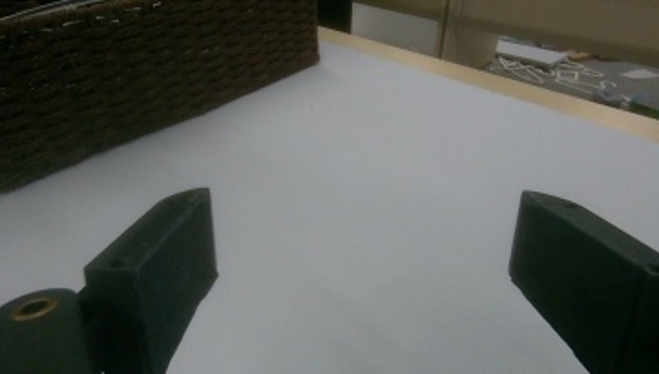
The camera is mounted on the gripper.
In this picture, how far from the camera is pixel [418, 77]? Roughly is fine.
Answer: It's roughly 48 centimetres from the lens.
what is distance of pixel [510, 128] to the camera
Roughly is fine.
Answer: Looks like 38 centimetres.
Distance, pixel [468, 179] to pixel [418, 77]? Roughly is fine.
Answer: Approximately 20 centimetres.
How far off is pixel [468, 179] from whoever took this picture? Roughly is fine.
Answer: It's about 32 centimetres away.
Could you figure out which of pixel [601, 298] and pixel [291, 190] is farther away?
Answer: Pixel [291, 190], I'd say.
Estimate the real-world distance between pixel [501, 115] and pixel [510, 128]. Roughly is fine.
Answer: It comes to 3 centimetres.
What is the Euclidean distance between pixel [512, 371] and pixel [601, 298]? Roughly is fine.
Answer: Close to 15 centimetres.
